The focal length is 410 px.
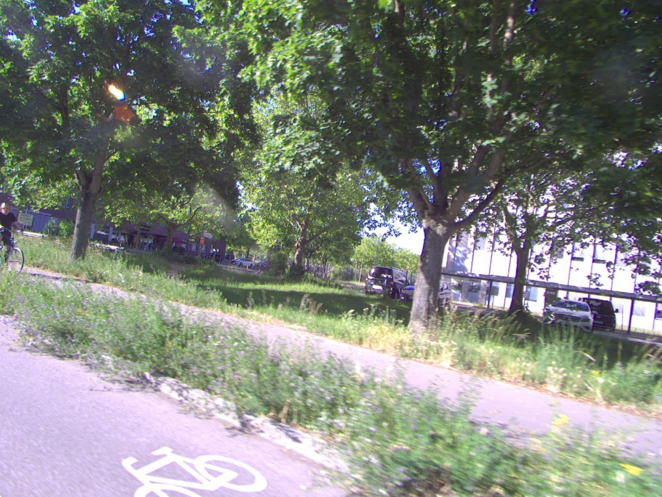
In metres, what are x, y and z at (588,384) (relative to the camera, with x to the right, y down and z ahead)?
(3.84, 1.97, 6.29)

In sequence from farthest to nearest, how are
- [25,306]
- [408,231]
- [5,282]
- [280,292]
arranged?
[408,231] → [280,292] → [5,282] → [25,306]

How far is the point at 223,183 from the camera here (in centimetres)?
1446

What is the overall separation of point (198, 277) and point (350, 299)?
8252 millimetres

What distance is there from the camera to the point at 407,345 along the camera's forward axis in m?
7.37

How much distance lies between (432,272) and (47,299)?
6.73 m

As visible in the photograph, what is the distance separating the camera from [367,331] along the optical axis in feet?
24.8

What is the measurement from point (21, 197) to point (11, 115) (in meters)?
5.10

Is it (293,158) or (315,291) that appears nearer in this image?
(293,158)

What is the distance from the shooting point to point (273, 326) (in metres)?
8.14

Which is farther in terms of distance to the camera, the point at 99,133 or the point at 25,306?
the point at 99,133

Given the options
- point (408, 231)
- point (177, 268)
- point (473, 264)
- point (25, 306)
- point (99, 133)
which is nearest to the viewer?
point (25, 306)

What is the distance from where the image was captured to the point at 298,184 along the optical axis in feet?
64.9

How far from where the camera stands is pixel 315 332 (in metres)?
8.34

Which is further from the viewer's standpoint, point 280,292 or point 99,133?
point 280,292

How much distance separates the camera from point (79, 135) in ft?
35.6

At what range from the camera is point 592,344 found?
14.8 metres

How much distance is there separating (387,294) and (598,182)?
1456cm

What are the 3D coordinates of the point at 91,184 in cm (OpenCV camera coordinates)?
(-820, -210, 1358)

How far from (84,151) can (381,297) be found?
14.0 meters

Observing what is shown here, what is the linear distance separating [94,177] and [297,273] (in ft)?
40.2

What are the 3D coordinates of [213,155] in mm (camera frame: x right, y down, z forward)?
(-3799, -2867, 13072)

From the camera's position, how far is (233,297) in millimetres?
14626
